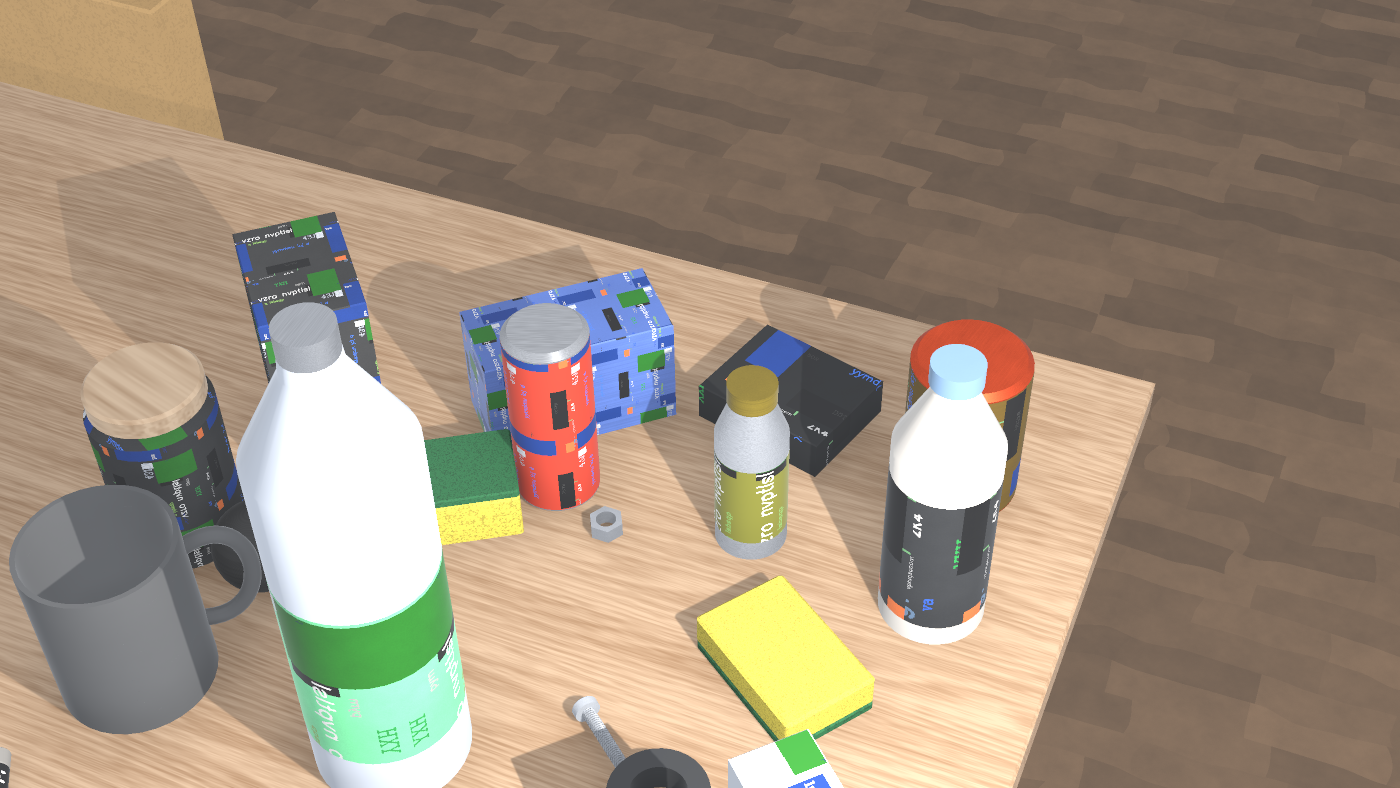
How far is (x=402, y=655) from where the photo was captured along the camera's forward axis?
2.971 ft

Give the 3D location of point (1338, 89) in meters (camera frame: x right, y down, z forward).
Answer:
(1.072, -0.511, 3.037)

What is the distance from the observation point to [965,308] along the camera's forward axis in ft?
8.674

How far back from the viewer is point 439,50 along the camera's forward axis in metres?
3.159

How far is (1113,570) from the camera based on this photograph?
2.277 meters

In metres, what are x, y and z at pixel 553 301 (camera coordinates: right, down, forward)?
(-0.094, -0.060, 1.166)

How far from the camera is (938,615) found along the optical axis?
1.042m

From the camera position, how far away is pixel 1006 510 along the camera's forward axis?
44.76 inches

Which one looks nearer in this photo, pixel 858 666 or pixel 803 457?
pixel 858 666

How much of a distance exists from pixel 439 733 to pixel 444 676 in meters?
0.039

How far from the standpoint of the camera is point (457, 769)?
998mm

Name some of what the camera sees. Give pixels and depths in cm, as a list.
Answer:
- box [806,395]: 117.3 cm
- jar [162,433]: 103.0 cm

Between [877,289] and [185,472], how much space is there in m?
1.731

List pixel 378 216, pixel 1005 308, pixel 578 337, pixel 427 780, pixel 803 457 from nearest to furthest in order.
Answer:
pixel 427 780 → pixel 578 337 → pixel 803 457 → pixel 378 216 → pixel 1005 308

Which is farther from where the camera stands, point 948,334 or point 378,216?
point 378,216

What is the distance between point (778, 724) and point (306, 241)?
40.8 centimetres

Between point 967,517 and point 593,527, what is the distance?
24.9 cm

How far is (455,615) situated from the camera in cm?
108.1
